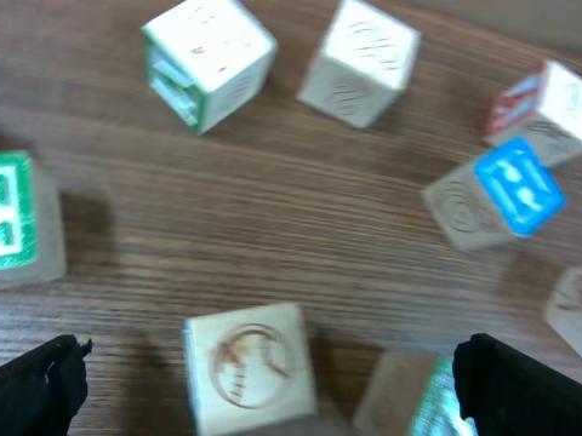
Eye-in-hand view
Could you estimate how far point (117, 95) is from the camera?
0.141m

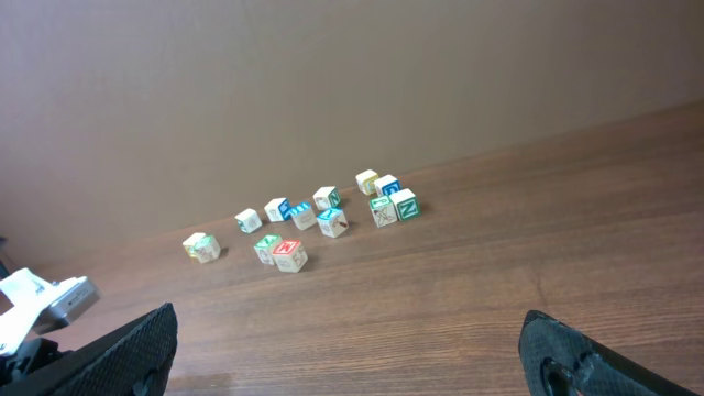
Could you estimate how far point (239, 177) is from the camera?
0.676m

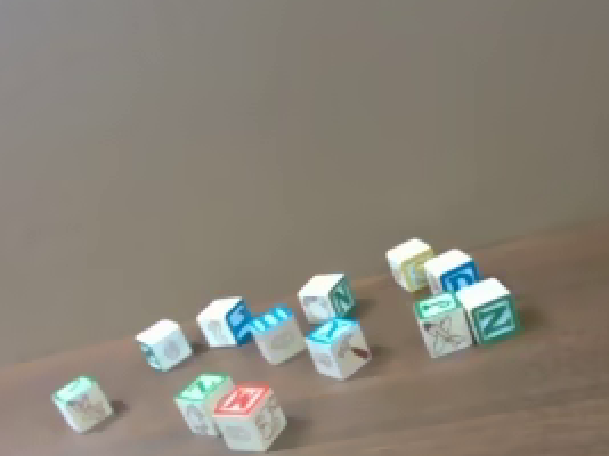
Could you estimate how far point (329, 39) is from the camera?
0.581m

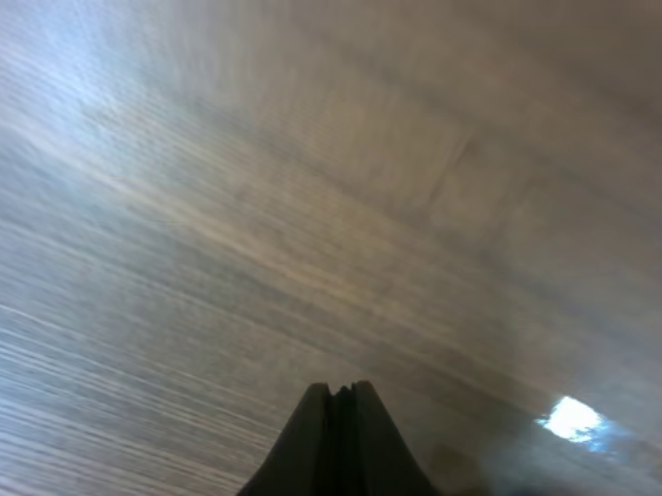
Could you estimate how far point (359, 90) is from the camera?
0.198m

